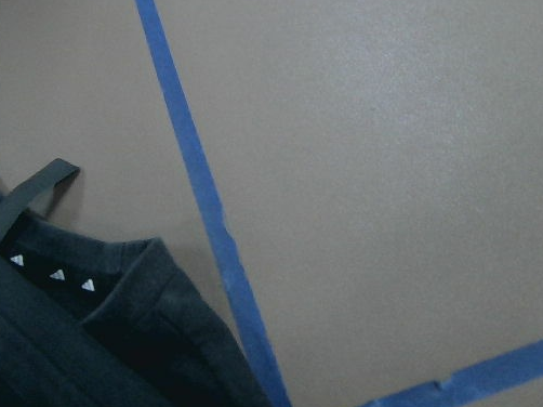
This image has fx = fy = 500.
Depth estimate for the point at x=254, y=356, please. Report lengths in mm. Just the number.

183

how far away is the point at x=533, y=255 from the camera in this shot
Report lengths in mm. Just the number.

176

Identify the one closer to the camera: the point at x=449, y=276 or the point at x=1, y=220.

point at x=449, y=276

What depth does the camera see the point at x=185, y=360 at, in mm? Just the number.

178

